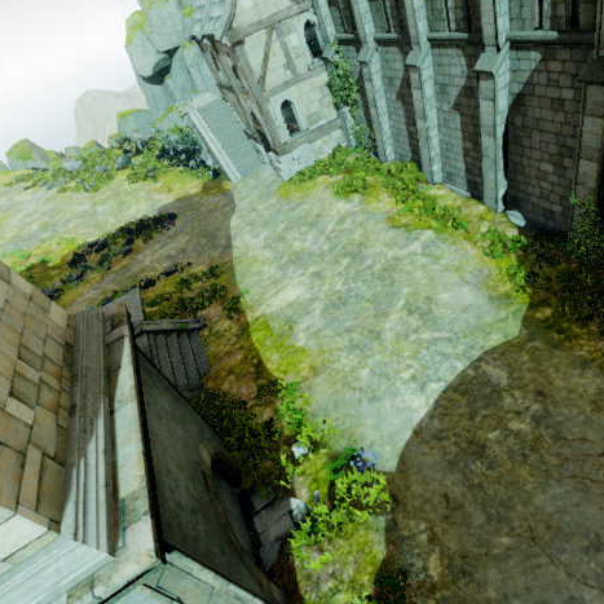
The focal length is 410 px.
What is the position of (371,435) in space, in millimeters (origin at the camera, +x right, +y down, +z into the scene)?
(1766, 3254, 10207)

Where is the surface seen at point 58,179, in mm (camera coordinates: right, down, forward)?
(-20369, -10538, 37037)

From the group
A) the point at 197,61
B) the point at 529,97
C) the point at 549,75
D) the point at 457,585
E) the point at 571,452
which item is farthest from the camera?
the point at 197,61

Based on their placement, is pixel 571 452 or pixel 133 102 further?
pixel 133 102

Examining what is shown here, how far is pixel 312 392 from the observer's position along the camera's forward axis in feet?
37.7

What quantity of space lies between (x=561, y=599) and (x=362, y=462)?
4430mm

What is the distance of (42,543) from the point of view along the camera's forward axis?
4.60 m

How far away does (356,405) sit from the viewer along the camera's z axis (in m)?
10.8

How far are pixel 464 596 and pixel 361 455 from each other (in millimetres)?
3357

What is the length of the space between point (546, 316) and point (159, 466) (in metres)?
9.97

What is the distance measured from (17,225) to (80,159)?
1355 centimetres

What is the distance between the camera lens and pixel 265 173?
993 inches

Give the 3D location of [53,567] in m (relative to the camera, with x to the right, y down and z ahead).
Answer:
(-2.44, 2.63, 4.55)

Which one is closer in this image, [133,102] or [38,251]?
[38,251]

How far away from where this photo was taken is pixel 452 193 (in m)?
16.4

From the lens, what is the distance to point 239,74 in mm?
21107

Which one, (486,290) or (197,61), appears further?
(197,61)

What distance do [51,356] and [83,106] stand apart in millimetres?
90936

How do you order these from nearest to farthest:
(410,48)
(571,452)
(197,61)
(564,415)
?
(571,452), (564,415), (410,48), (197,61)

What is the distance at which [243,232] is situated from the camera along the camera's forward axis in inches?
818

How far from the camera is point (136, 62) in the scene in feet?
105

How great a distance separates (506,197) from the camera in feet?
46.1

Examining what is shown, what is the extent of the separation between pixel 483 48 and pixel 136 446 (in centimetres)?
1399
